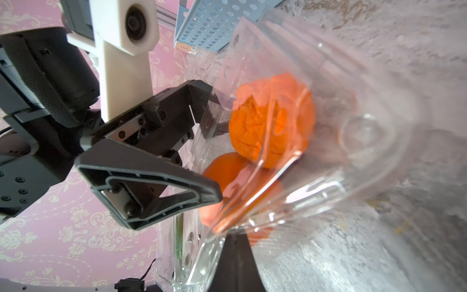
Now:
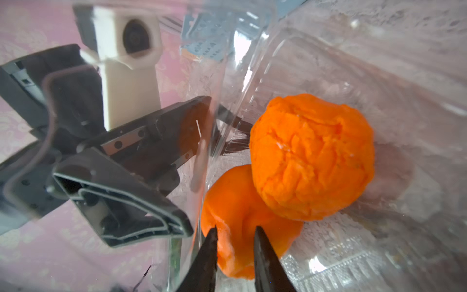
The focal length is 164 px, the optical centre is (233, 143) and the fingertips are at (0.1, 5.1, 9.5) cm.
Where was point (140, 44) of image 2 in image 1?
[139, 30]
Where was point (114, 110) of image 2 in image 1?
[113, 99]
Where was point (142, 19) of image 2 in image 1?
[143, 4]
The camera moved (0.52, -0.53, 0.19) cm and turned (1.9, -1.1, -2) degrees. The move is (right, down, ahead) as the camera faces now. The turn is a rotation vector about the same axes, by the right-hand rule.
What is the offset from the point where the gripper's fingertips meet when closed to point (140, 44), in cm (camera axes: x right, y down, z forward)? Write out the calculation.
In image 1: (139, 30)
Lens distortion: small, but non-square pixels can throw off triangulation
Depth by eye ≈ 11.2 cm
Right of the camera ≈ -6.3 cm
Down from the camera ≈ -6.3 cm
From the fingertips = (right, down, depth) - fingertips = (-6.3, -6.3, 11.2) - (0.1, 5.1, 9.5) = (-6.4, -11.4, 1.7) cm
Between the fingers? no
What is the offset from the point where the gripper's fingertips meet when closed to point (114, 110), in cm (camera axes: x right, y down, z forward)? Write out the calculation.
In image 1: (113, 99)
Lens distortion: small
Corrected for the turn = (113, 99) rotated by (-1.9, 1.1, 2) degrees = (120, 101)
Parallax in y = 101 - 110 = -9 px, too small to triangulate
Depth by eye ≈ 12.8 cm
Right of the camera ≈ -9.2 cm
Down from the camera ≈ -2.4 cm
From the fingertips = (right, down, depth) - fingertips = (-9.2, -2.4, 12.8) - (0.1, 5.1, 9.5) = (-9.3, -7.5, 3.3) cm
Between the fingers? no
